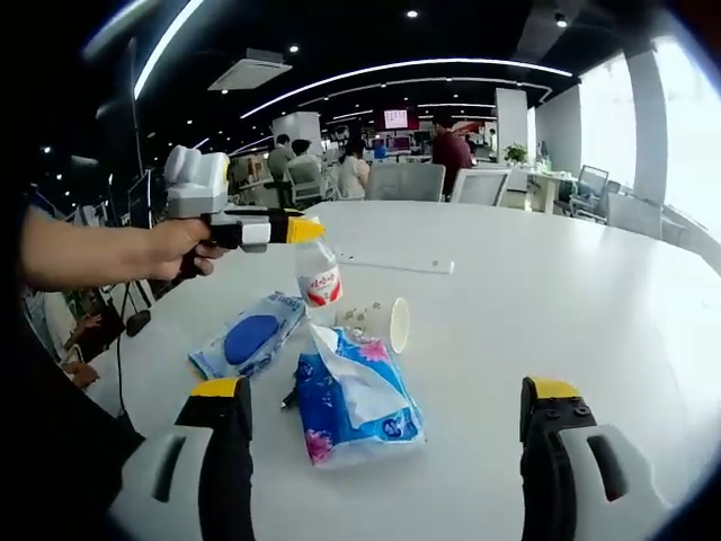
### How far does the spot at pixel (243, 182) lie from the point of view of this shot?
4.27 m

### Tell me whether the spot at pixel (478, 340) is closer to the camera than the spot at pixel (389, 186). (Y/N)
Y

### Depth reading at the spot at pixel (481, 245)?
0.59 m

### Depth to the spot at pixel (302, 193), please.
2.98 m

### Is the spot at pixel (528, 99) further away from the camera than the spot at pixel (302, 399)? (Y/N)
Y

### What is the Euclidean distance between the spot at pixel (302, 399) and the spot at pixel (243, 182)?
5.42 m

